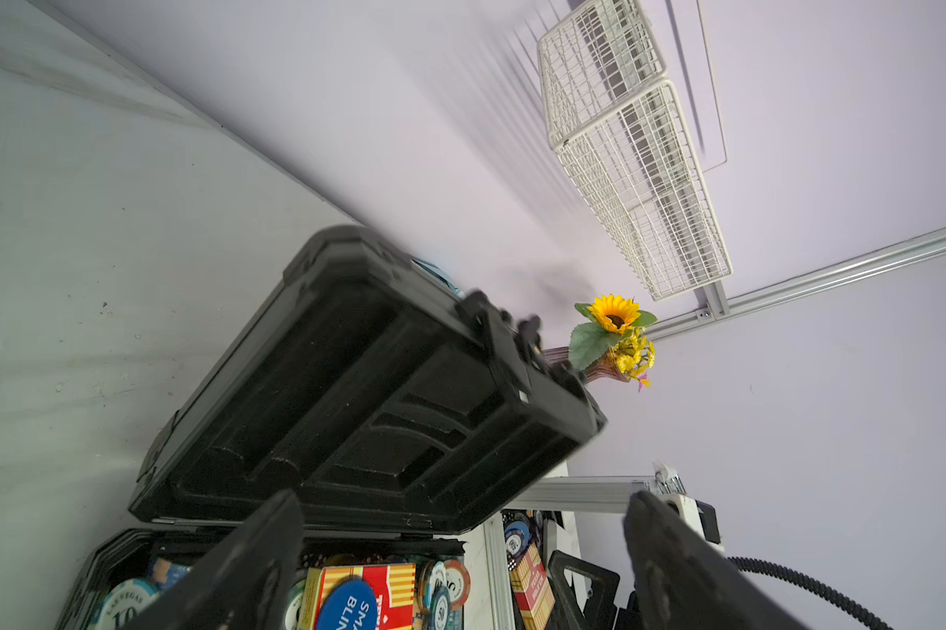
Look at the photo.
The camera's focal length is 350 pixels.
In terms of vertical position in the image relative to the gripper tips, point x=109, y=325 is further up.
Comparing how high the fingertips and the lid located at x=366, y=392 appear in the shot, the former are lower.
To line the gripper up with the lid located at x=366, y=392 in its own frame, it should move 2.3 inches to the left and 1.6 inches down.
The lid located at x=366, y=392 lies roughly 4.6 inches from the fingertips.
